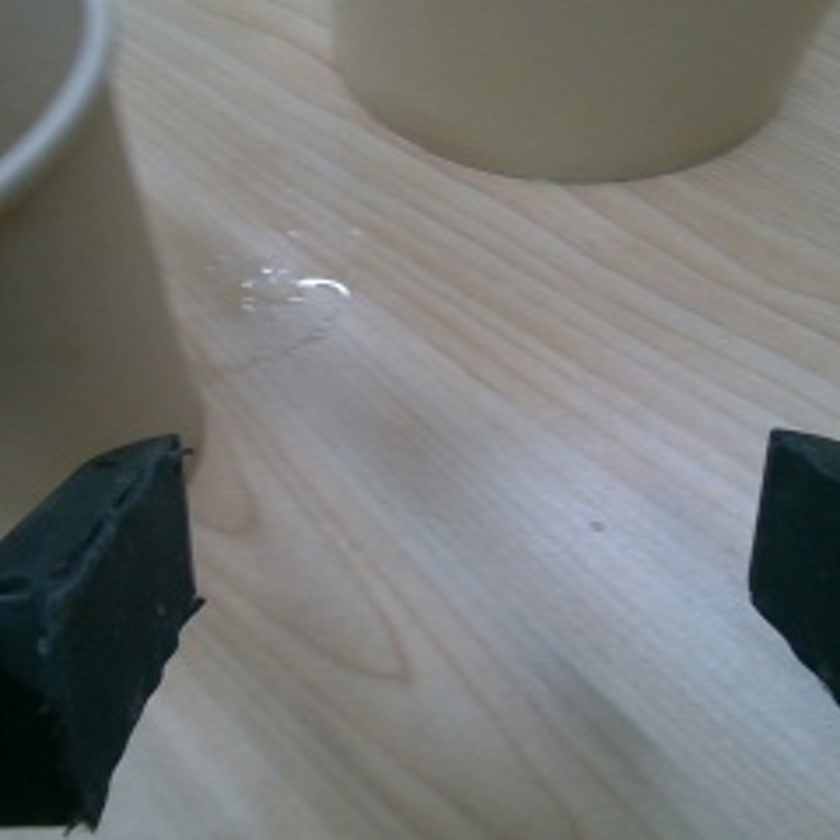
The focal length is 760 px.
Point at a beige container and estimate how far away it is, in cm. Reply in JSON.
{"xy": [544, 89], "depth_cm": 17.3}
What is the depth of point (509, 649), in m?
0.131
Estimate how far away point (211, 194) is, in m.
0.195
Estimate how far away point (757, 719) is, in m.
0.124
